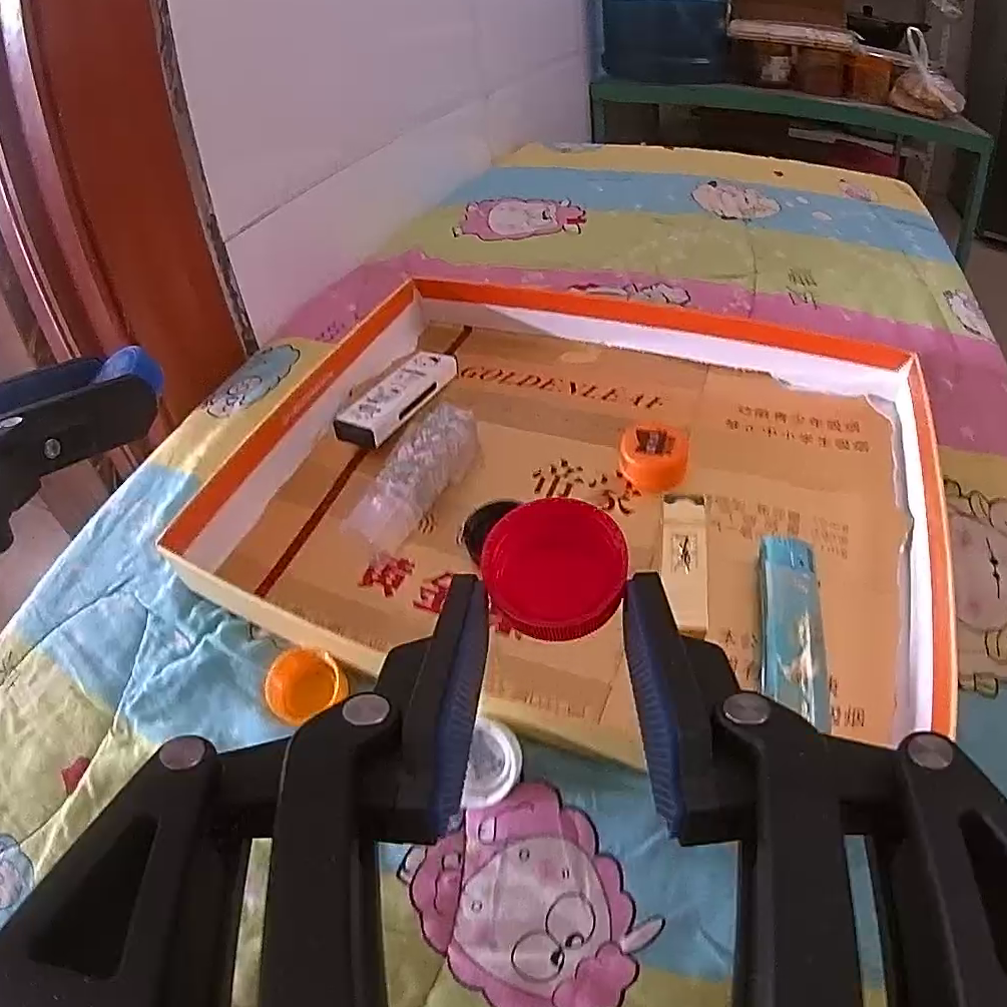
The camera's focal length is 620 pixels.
Q1. Would the camera flash's light be weaker by the time it reached the orange cap seen at (653, 455) than at the red bottle cap seen at (556, 570)?
A: no B: yes
A1. B: yes

Q2. If the photo were mistakenly rotated 180 degrees and then flipped top-to-bottom, which side of centre would the teal pack be on, right or left?
A: right B: left
A2. B: left

Q3. Would a gripper moving from the teal pack to the red bottle cap seen at (556, 570) need to go leftward in the frame?
A: no B: yes
A3. B: yes

Q4. If the left half of the photo were blacked out, could you still see the part of the cartoon-print cloth seen at (666, 214)?
A: no B: yes
A4. B: yes

Q5. To switch this shot from landscape to portrait, suppose you rotate it a quarter turn to the left, counterclockwise. Would the white cap seen at (491, 766) then sit above or below the orange cap seen at (653, 455)?
A: above B: below
A5. B: below

